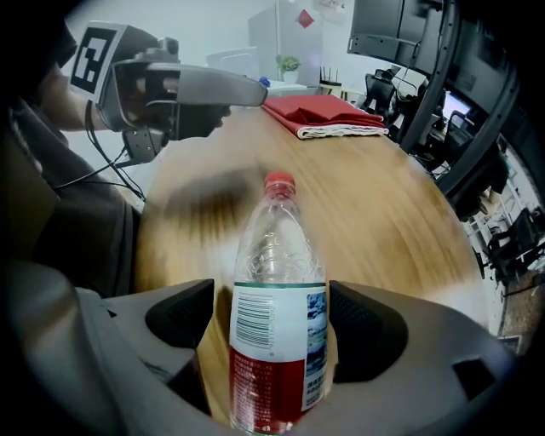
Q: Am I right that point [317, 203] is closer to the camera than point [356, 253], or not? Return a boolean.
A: false
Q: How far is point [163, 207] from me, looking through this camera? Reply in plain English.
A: The camera sees point [163, 207] at a depth of 17.5 cm.
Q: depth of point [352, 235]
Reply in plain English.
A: From the look of it, point [352, 235] is 13.7 cm from the camera.
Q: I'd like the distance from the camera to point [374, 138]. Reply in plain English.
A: From the lens, point [374, 138] is about 26.3 cm away.
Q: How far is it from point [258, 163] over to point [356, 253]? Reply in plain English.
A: The vector from point [258, 163] to point [356, 253] has a length of 19.8 cm.
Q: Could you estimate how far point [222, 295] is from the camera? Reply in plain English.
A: From where the picture was taken, point [222, 295] is about 11.2 cm away.
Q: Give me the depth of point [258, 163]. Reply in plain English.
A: The depth of point [258, 163] is 21.2 cm.
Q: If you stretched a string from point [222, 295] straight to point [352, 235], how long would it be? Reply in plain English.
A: Point [352, 235] lies at a distance from point [222, 295] of about 15.7 cm.
